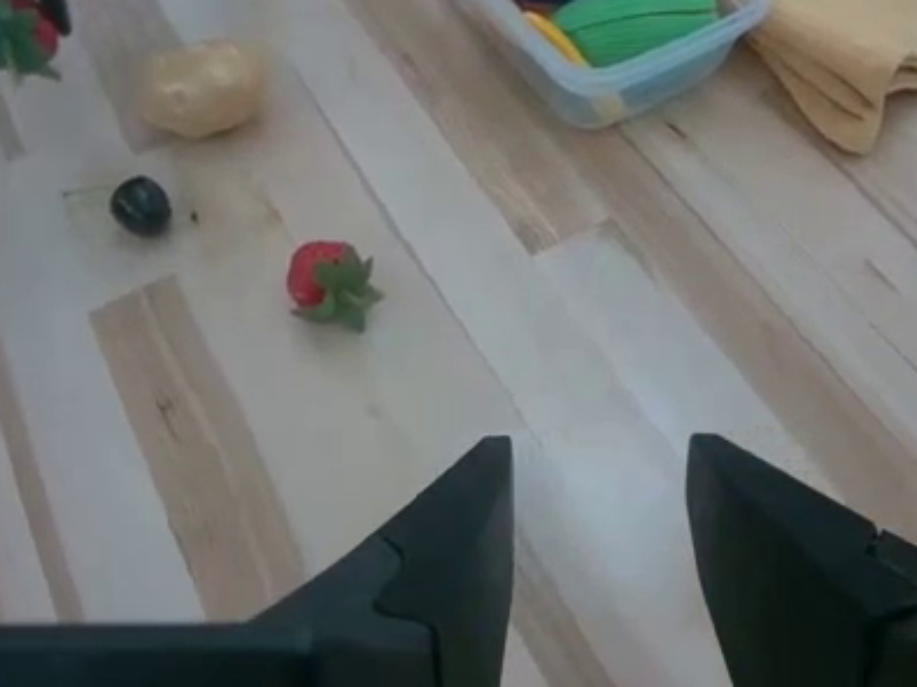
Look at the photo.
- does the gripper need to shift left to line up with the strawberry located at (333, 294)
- yes
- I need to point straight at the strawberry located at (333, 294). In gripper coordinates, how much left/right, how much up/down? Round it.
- left by 9 centimetres; down by 4 centimetres
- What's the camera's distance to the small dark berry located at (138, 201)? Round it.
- approx. 33 centimetres
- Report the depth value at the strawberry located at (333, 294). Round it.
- approx. 30 centimetres
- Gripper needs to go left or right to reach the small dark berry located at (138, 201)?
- left
